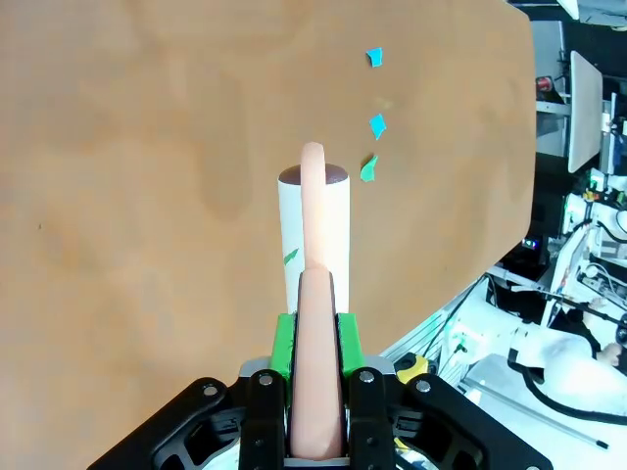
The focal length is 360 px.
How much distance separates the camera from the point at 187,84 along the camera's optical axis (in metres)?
0.26

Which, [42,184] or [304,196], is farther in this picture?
[42,184]

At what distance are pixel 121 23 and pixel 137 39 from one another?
21mm

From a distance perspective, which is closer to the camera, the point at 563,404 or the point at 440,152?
the point at 440,152

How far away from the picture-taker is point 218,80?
281 millimetres

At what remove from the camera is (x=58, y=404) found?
25.0 cm

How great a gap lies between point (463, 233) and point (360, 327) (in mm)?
277

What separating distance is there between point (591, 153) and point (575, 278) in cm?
89.9

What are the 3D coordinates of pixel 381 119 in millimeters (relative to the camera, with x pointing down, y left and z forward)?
(-147, -83, 412)

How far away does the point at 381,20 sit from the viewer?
0.37 m

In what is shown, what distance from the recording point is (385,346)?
543mm

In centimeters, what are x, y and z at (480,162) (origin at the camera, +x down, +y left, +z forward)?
(-14.3, -30.6, 59.1)

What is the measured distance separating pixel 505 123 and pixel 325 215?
0.65 meters

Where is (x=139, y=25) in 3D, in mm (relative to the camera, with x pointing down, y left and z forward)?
(-171, 138, 223)

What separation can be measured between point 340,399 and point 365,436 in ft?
0.08

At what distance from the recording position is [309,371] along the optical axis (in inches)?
4.18

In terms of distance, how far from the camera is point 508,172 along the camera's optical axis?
2.259 feet

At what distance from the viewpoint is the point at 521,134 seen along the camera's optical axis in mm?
695

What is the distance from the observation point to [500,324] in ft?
2.65

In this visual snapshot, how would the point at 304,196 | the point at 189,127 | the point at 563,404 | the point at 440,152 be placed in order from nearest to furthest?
the point at 304,196 < the point at 189,127 < the point at 440,152 < the point at 563,404

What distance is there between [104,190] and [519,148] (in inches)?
31.71

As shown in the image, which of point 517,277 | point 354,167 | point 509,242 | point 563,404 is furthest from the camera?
point 517,277

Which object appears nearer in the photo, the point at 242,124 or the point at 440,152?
the point at 242,124
